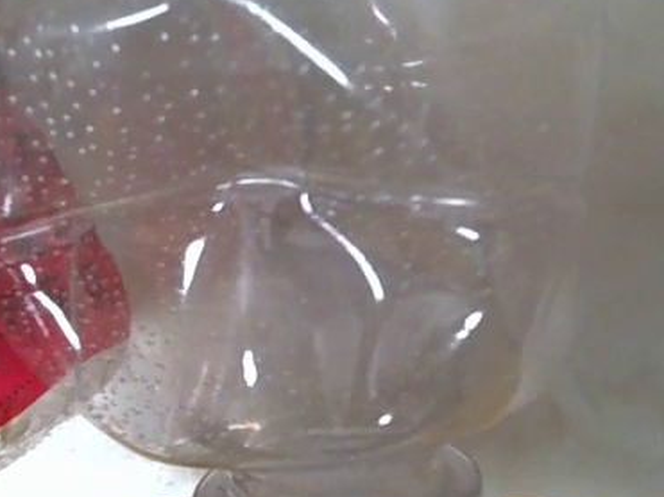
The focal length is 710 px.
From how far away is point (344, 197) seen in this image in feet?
0.335

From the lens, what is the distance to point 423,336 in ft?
0.323

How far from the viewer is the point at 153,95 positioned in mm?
99

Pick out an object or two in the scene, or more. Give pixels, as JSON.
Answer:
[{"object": "clear unlabelled bottle", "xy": [280, 190]}]

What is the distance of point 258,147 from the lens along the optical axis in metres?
0.100

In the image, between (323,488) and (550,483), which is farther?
(550,483)

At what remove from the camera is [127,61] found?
99 millimetres

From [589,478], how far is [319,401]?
53 millimetres

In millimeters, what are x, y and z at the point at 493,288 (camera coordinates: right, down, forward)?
(24, 6, 106)

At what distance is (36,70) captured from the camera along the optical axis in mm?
97

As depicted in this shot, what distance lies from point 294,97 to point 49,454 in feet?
0.229

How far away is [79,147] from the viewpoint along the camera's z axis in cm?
9.6

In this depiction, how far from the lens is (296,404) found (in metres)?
0.089

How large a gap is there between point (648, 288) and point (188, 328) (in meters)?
0.070

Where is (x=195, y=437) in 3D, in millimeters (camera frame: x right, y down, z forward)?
(-17, 24, 90)

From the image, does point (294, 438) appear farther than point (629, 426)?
No

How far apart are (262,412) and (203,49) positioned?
51mm
